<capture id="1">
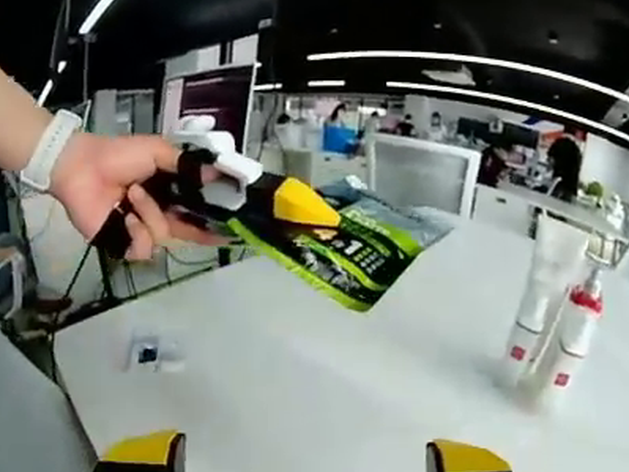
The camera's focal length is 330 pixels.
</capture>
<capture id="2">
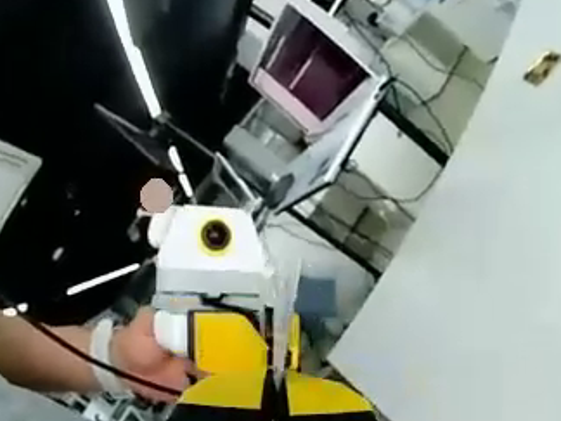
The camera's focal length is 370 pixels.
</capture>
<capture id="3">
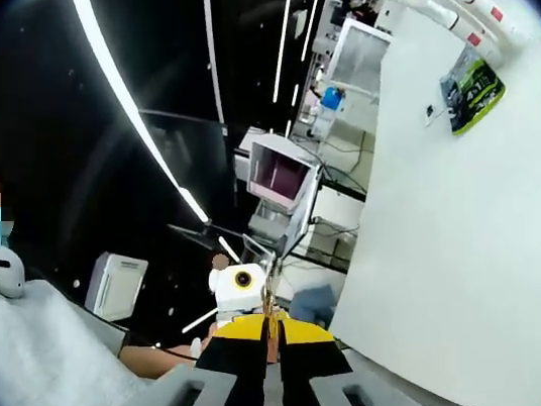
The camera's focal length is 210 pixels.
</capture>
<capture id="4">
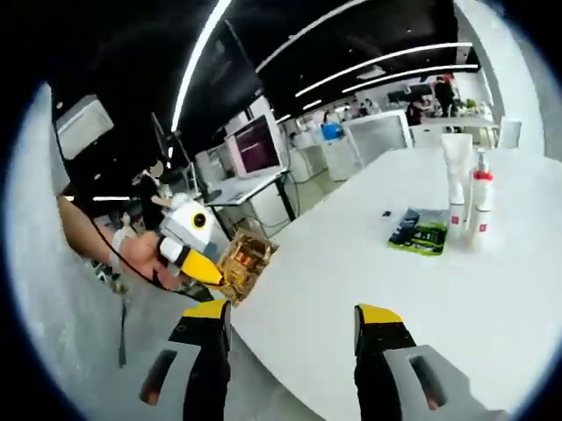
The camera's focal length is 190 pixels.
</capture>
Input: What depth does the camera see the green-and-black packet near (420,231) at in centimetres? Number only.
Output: 30.5
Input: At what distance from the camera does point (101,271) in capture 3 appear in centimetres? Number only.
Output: 186.9
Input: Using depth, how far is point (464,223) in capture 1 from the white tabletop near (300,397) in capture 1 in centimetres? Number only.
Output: 89.4
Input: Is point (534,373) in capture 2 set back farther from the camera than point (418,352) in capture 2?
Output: No.
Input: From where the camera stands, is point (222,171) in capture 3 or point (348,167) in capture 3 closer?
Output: point (222,171) in capture 3
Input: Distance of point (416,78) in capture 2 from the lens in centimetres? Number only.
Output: 331.2
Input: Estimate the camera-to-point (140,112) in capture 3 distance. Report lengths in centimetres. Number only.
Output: 59.0
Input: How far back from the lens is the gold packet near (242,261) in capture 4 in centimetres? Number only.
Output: 16.1
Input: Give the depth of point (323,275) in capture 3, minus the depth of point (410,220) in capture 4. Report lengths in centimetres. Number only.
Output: 127.5
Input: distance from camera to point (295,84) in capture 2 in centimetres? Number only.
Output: 80.4
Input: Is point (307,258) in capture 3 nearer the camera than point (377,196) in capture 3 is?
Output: No.
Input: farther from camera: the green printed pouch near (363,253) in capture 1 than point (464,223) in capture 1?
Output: No.
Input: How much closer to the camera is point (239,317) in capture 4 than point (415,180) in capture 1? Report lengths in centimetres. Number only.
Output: 93.9
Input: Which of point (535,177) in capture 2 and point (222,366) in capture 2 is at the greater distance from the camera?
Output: point (535,177) in capture 2
